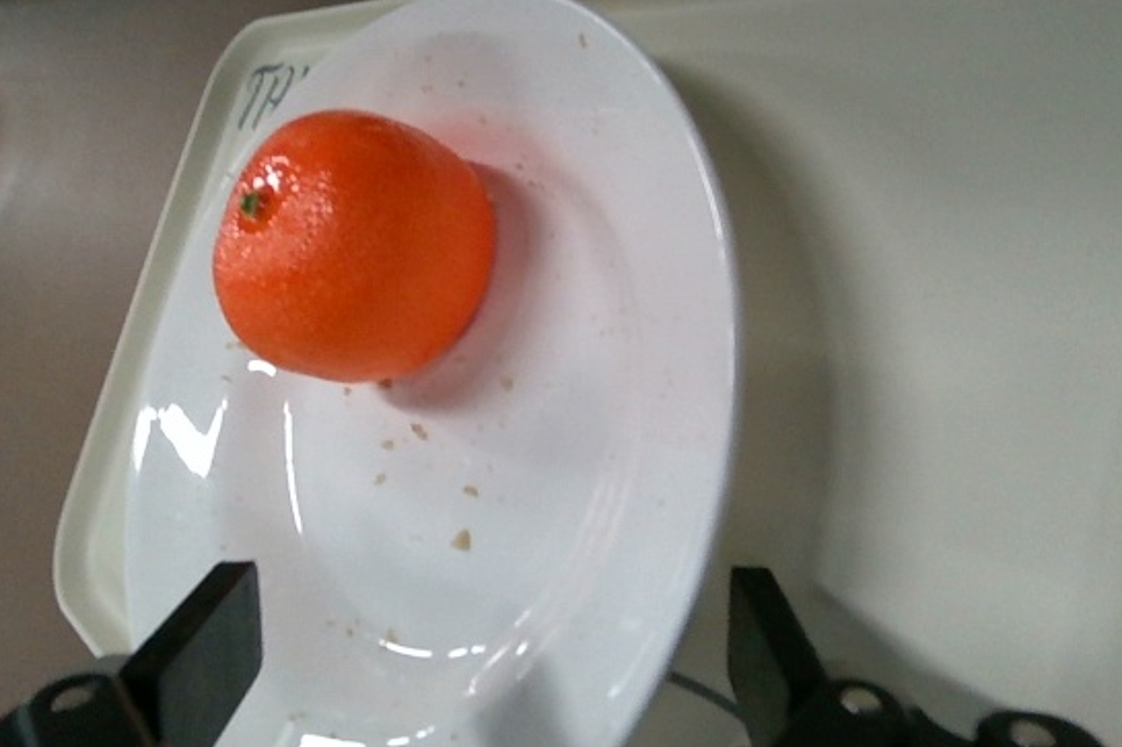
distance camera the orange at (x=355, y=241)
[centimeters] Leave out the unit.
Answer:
18.5
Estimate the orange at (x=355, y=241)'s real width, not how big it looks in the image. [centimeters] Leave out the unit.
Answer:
7.0
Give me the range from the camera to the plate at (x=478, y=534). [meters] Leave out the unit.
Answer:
0.207
